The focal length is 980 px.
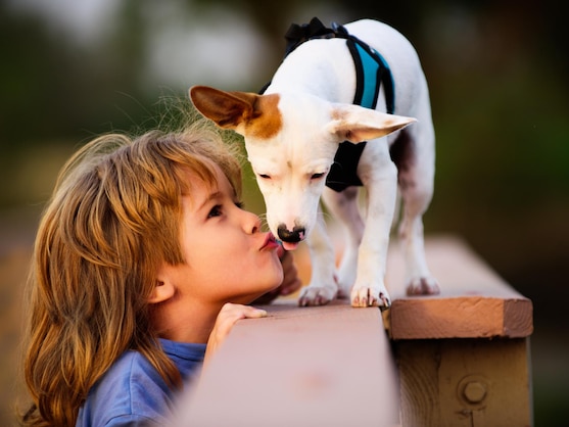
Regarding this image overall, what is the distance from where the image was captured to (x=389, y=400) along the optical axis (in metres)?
1.24

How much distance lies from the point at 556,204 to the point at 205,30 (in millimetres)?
3989

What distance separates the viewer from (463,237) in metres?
9.95

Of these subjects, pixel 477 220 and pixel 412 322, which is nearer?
pixel 412 322

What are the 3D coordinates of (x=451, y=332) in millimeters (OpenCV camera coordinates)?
(392, 280, 2300)

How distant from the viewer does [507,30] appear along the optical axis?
10166 millimetres

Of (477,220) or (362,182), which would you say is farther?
(477,220)

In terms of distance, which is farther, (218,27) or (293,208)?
(218,27)

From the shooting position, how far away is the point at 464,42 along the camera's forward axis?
10112 millimetres

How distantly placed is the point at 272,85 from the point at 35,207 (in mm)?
7392

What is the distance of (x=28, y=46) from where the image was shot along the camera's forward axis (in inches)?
406

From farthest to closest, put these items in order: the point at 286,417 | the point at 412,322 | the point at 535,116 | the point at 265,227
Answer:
the point at 535,116
the point at 265,227
the point at 412,322
the point at 286,417

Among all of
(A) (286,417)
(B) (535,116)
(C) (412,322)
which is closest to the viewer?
(A) (286,417)

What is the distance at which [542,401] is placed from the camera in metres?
7.94

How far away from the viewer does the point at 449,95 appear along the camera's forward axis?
32.1 feet

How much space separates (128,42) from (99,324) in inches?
323

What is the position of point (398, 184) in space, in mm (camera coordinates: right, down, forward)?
(354, -90, 3026)

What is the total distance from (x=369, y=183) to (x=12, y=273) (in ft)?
14.2

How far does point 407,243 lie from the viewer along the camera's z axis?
120 inches

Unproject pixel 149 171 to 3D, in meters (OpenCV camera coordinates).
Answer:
(-0.34, -0.11, 2.50)

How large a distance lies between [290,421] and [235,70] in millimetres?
8306

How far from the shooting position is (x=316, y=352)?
1543 mm

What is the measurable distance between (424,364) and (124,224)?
83cm
